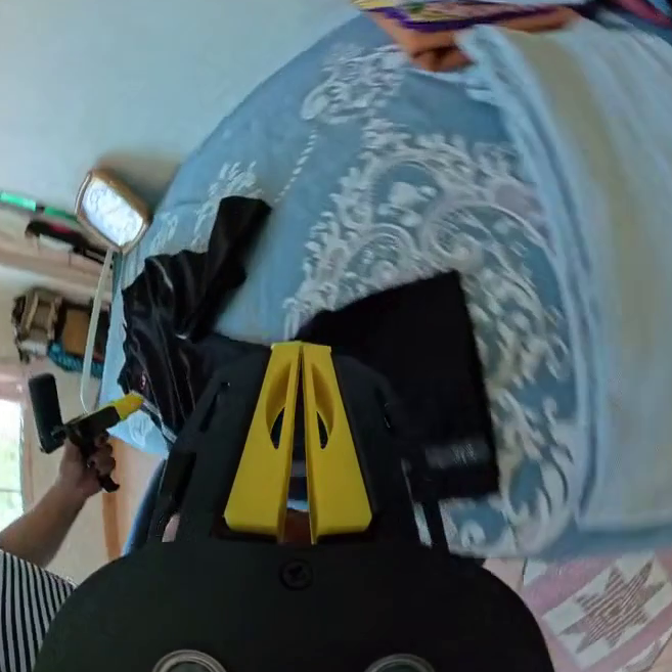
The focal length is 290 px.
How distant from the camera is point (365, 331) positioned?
0.263 m

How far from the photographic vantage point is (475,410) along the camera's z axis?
0.193m

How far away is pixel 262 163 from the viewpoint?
47.2 cm

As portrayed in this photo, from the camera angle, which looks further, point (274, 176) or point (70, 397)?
point (70, 397)

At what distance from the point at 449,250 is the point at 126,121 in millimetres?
996

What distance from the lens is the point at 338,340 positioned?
11.01 inches

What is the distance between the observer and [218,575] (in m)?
0.039

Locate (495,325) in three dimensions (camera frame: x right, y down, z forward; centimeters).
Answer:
(12.1, -0.9, 20.2)

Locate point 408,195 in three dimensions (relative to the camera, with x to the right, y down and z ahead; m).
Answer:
(0.076, -0.141, 0.272)

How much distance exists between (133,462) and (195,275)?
2316mm

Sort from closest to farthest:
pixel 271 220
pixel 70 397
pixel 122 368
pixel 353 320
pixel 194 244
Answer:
pixel 353 320 → pixel 271 220 → pixel 194 244 → pixel 122 368 → pixel 70 397

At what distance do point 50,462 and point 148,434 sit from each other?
9.040ft

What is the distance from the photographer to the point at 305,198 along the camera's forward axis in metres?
0.369

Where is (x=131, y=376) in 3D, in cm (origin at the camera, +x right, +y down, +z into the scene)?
(-54.9, 10.4, 64.4)

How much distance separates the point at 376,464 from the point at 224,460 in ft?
0.131

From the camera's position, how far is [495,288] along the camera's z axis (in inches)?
8.18

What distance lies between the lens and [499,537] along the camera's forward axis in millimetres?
159

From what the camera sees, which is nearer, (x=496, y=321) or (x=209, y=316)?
(x=496, y=321)

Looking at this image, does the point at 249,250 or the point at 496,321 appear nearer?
the point at 496,321

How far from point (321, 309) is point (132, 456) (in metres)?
2.562

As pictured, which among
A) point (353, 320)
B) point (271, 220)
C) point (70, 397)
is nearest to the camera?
point (353, 320)

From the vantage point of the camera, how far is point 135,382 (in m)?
0.619

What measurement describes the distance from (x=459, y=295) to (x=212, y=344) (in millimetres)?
361
